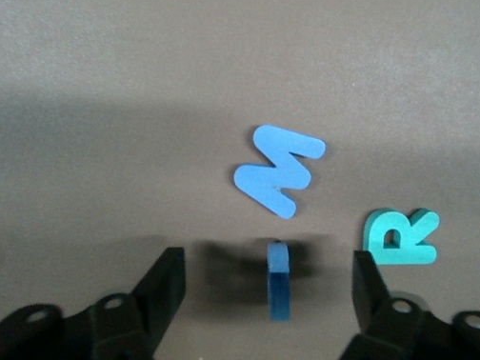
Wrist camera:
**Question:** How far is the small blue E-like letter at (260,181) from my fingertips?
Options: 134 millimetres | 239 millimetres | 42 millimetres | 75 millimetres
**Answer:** 42 millimetres

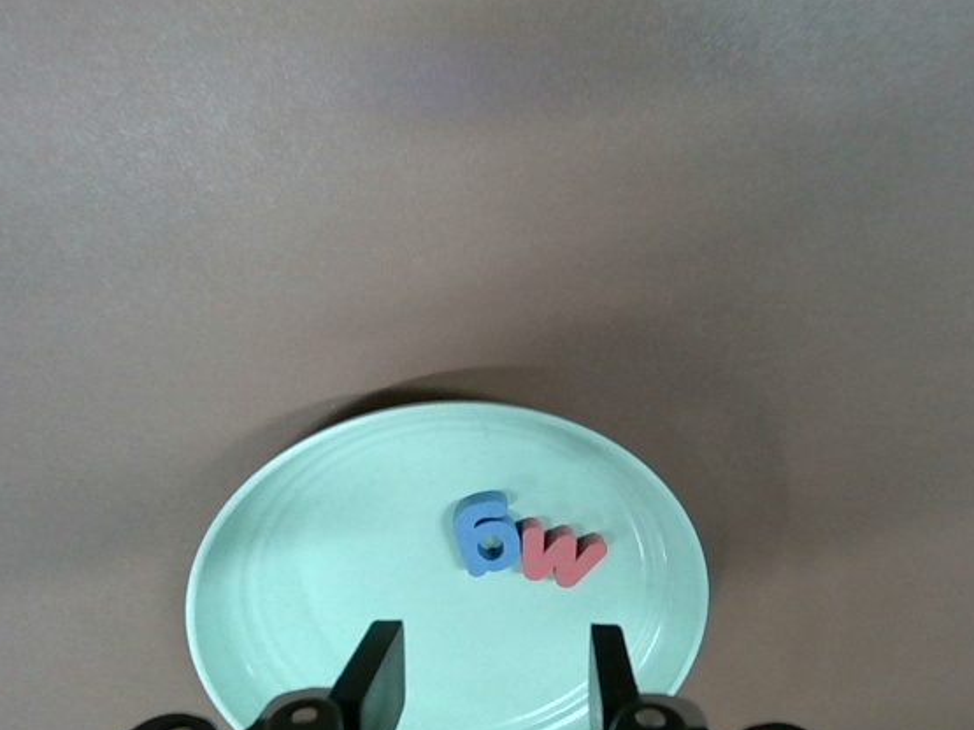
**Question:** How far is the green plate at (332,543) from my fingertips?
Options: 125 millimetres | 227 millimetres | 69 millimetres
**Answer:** 125 millimetres

